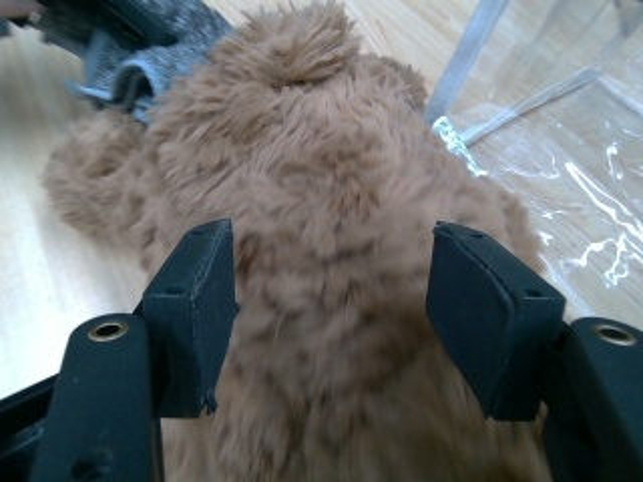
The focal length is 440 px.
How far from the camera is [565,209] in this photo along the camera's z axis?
27.7 cm

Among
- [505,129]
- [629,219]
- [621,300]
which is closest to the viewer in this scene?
[621,300]

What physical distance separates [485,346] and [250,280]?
0.081 metres

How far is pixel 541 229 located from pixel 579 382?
0.737 ft

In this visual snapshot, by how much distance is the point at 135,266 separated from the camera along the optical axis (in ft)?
0.765

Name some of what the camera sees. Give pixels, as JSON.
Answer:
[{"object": "clear bag", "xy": [597, 131]}]

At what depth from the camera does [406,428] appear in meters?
0.116

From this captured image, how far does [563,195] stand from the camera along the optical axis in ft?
0.927

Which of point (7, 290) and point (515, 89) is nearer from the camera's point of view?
point (7, 290)

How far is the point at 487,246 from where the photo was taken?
94 mm

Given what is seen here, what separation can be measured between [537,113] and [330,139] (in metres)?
0.217

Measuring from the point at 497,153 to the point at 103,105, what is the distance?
9.72 inches

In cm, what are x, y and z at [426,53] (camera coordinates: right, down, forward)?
(8.2, -14.8, 34.7)

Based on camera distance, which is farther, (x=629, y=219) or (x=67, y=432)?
(x=629, y=219)

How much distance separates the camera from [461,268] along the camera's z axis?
0.093 metres

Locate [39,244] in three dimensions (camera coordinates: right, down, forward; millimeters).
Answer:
(-158, 2, 235)

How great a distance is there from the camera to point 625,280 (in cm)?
25.4

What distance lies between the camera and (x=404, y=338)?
127mm
